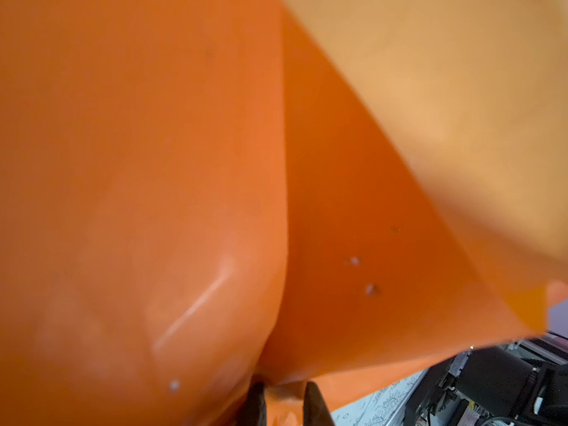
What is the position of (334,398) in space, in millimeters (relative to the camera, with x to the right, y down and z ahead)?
(22, 75, 113)

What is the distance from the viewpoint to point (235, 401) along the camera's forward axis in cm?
8.6

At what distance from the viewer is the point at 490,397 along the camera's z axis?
25.5 centimetres

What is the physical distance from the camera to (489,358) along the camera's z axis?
0.274 meters

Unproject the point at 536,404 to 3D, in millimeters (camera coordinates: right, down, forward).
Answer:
(231, 163, 235)

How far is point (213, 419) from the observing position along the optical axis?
81 mm

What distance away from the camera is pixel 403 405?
0.246 m

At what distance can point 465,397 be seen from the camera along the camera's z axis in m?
0.287

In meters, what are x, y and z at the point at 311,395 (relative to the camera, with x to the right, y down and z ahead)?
(0.008, 0.052, 0.080)

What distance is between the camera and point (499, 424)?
25.3 centimetres

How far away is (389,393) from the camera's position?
0.653 feet

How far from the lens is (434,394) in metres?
0.275
